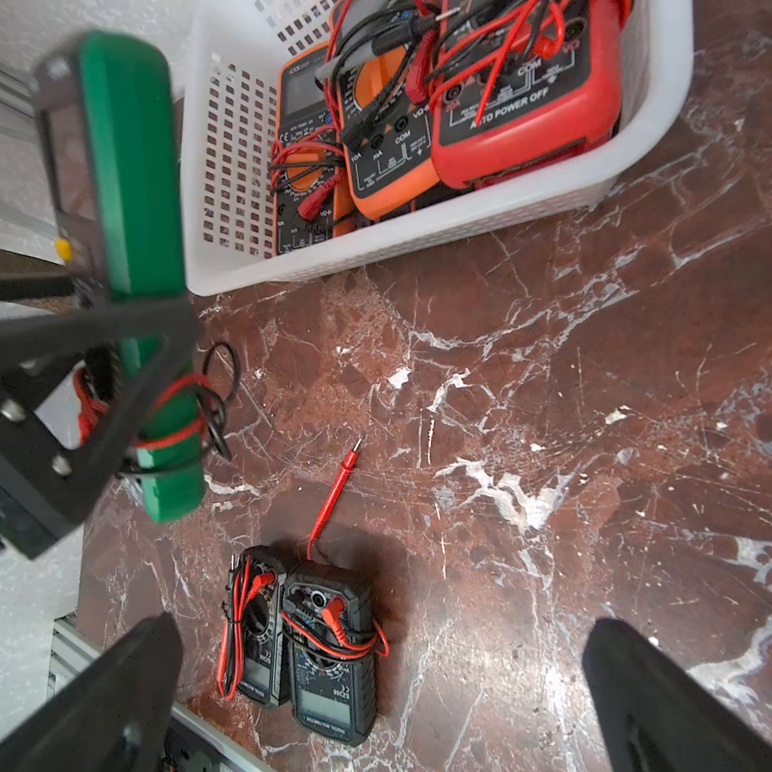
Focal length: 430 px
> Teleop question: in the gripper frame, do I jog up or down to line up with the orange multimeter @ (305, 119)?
up
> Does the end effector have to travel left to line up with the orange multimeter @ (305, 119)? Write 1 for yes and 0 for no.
1
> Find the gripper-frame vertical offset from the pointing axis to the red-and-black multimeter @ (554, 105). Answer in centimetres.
up: 10.6 cm
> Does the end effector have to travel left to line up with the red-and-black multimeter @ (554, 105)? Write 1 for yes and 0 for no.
0
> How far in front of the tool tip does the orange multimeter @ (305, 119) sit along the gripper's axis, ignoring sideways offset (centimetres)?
36.6 cm
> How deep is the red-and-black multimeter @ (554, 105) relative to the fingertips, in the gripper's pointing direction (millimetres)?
156 mm
